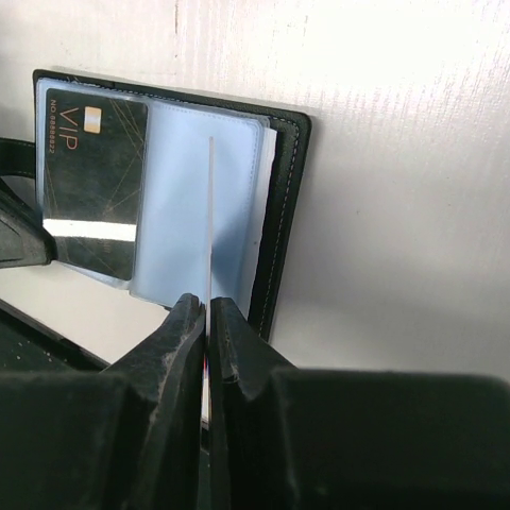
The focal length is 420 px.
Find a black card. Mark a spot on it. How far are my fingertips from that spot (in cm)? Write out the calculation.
Where the fingertips would meet: pixel (207, 304), depth ≈ 14.9 cm
Black card: pixel (95, 133), depth ≈ 19.2 cm
Ahead = object depth − fingertip depth = 19.2 − 14.9 = 4.3 cm
Right of the fingertips ≈ -5.2 cm
Down from the fingertips ≈ -7.3 cm
Distance = √(ahead² + right² + down²) = √(4.3² + (-5.2)² + (-7.3)²) = 9.9 cm
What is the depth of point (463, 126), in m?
0.127
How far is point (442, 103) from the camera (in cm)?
12.8
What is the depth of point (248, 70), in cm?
16.2
